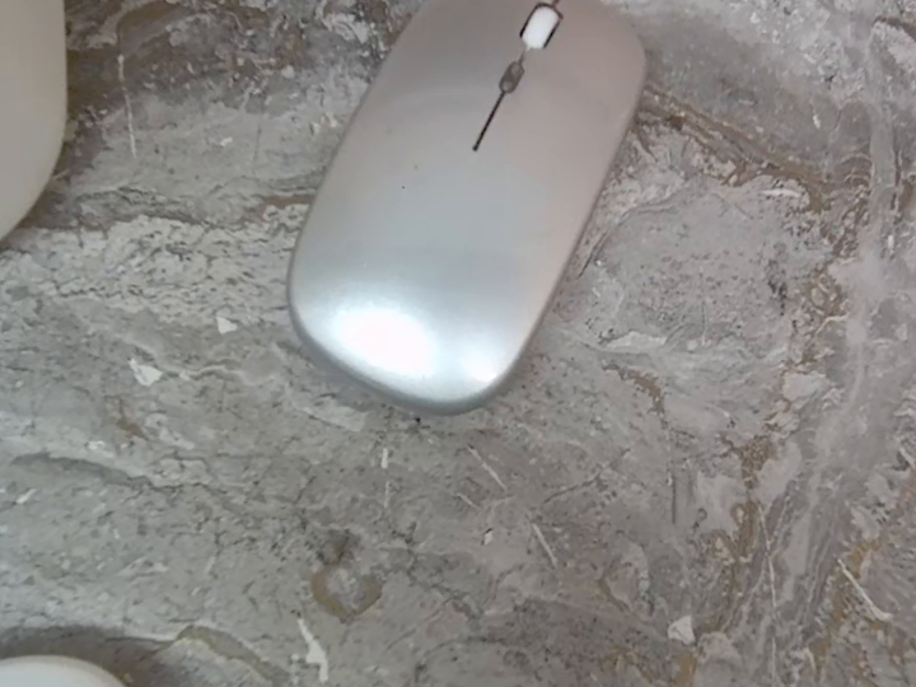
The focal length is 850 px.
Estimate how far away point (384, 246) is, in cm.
18.6
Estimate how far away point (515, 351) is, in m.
0.190
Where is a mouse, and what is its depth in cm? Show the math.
Position in the image: (473, 157)
Opposite edges: (347, 128), (580, 235)
Apparent size = sqrt((580 - 347)**2 + (235 - 128)**2) = 256 px
Actual size ~ 5.6 cm
Distance = focal length * actual size / apparent size = 850 * 5.6 / 256 = 18.6 cm
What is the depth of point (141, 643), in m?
0.178
